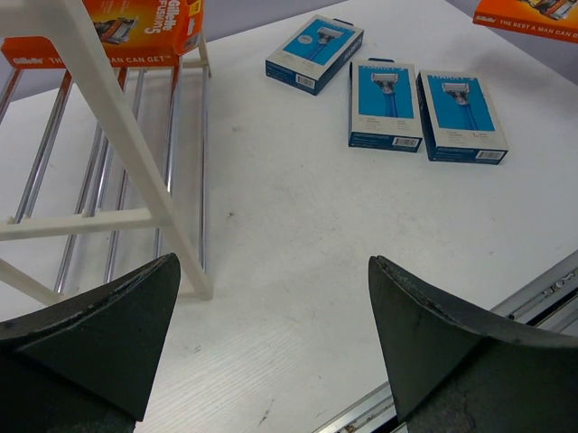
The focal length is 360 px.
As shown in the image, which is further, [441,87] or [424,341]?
[441,87]

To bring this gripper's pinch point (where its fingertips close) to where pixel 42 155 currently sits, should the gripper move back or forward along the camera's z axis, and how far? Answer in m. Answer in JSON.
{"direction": "forward", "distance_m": 0.168}

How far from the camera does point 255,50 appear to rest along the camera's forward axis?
0.721 meters

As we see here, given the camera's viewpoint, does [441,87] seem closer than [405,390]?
No

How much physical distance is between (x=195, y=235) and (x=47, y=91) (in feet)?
1.440

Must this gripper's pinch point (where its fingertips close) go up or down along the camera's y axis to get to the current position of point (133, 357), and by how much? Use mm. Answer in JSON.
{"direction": "down", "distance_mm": 24}

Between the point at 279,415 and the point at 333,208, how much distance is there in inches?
10.89

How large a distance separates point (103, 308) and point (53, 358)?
0.064 ft

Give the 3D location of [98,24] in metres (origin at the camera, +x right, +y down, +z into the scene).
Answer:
(-0.205, -0.214, 0.383)

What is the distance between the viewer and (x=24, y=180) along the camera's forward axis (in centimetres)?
53.9

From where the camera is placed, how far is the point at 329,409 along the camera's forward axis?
381 mm

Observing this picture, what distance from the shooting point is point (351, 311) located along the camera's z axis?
43.8 centimetres

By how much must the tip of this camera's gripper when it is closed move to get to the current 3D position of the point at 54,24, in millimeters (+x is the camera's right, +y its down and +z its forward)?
(-95, -101, 1)

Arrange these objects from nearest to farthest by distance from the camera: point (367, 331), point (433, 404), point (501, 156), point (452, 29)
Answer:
point (433, 404) → point (367, 331) → point (501, 156) → point (452, 29)

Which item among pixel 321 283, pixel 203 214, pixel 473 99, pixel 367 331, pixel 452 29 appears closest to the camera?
pixel 367 331

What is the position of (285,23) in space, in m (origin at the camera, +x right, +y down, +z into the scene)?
(-0.003, -0.431, 0.772)

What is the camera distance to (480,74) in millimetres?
632

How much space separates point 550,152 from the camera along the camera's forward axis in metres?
0.579

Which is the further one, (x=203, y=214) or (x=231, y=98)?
(x=231, y=98)

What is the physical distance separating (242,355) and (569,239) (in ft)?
1.553

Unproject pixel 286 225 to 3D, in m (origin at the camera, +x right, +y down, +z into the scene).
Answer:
(-0.001, 0.007, 0.502)

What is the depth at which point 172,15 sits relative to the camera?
15.43 inches

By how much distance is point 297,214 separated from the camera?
0.513 meters

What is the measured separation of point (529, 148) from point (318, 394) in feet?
1.704

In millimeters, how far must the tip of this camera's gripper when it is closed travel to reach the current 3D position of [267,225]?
353

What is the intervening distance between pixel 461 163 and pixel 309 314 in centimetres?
34.9

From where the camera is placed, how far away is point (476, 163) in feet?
1.850
